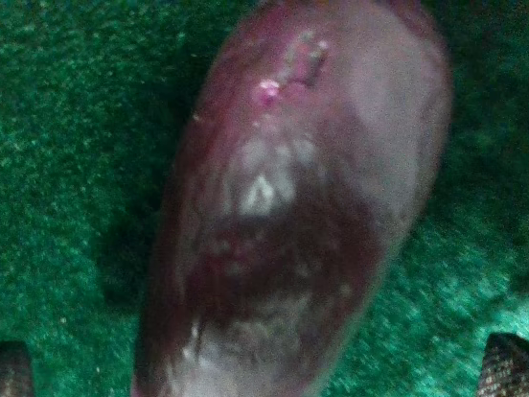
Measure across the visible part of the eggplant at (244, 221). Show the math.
Real span: about 4.2 cm
Edges: (164, 197), (386, 264)
Span in the image = sqrt((386 - 164)^2 + (264 - 197)^2) = 232 px
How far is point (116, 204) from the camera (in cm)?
13.7
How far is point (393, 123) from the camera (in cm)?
9.5
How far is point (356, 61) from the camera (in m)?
0.090
